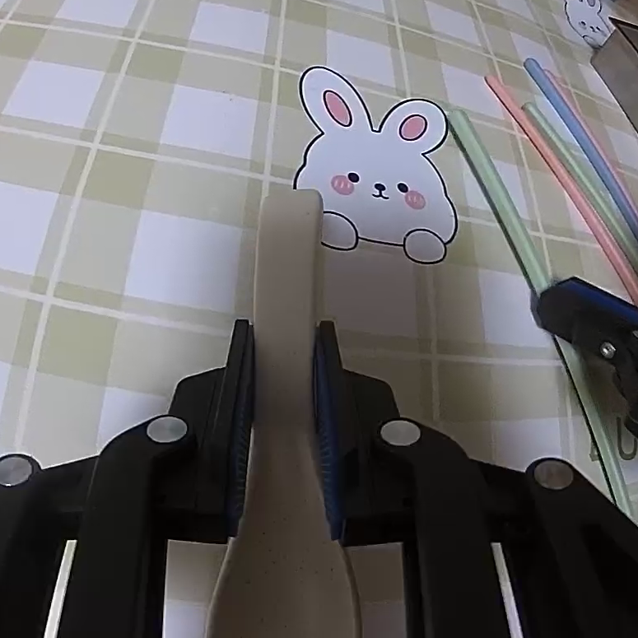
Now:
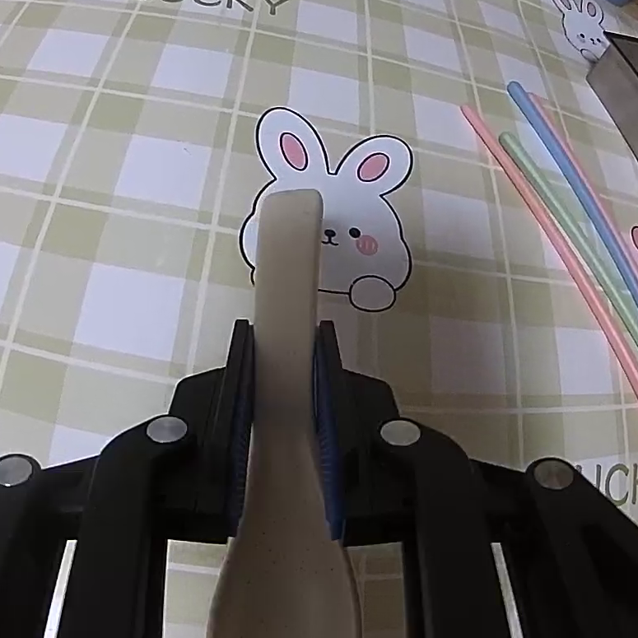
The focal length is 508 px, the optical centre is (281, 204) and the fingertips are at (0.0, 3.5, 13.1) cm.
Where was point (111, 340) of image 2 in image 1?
[166, 292]
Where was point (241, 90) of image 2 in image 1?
[280, 49]
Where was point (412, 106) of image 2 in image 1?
[442, 74]
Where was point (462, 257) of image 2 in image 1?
[500, 215]
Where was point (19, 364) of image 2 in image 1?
[61, 320]
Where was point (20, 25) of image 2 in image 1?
out of view
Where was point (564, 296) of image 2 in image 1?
[592, 257]
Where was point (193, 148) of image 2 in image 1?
[239, 100]
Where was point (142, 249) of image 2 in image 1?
[194, 196]
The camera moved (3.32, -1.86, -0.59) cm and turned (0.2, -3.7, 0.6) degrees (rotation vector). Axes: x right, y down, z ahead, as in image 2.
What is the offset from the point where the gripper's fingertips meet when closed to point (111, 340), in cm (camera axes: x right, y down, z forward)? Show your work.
Same point in image 1: (166, 292)
Lens distortion: too large to triangulate
Estimated depth ≈ 16.7 cm
Right of the camera ≈ -6.0 cm
Down from the camera ≈ 4.8 cm
From the fingertips = (right, down, depth) - fingertips = (-6.0, 4.8, 16.7) - (0.0, 3.5, 13.1) = (-6.0, 1.3, 3.6) cm
Between the fingers? no
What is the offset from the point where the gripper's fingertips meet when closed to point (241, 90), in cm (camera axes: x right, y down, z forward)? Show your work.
Same point in image 1: (280, 49)
Lens distortion: small
Corrected for the turn = (280, 49) rotated by (-0.2, 3.7, -0.6) degrees = (311, 50)
Parallax in x = 311 - 241 = 70 px
Pixels from centre = 311 - 281 = 30 px
Depth = (focal length × move right - pixels from centre × move ahead) / parallax = (508 × 3.32 - 30 × (-0.59)) / 70 = (1686.56 - (-17.7)) / 70 = 1704.26 / 70 = 24.3 cm
Right of the camera = (x - centre x) × depth / focal length = (241 - 281) × 24.3 / 508 = -1.9 cm
Down from the camera = (y - centre y) × depth / focal length = (90 - 204) × 24.3 / 508 = -5.5 cm
From the fingertips = (right, down, depth) - fingertips = (-1.9, -5.5, 24.3) - (0.0, 3.5, 13.1) = (-1.9, -9.0, 11.2) cm
Between the fingers? no
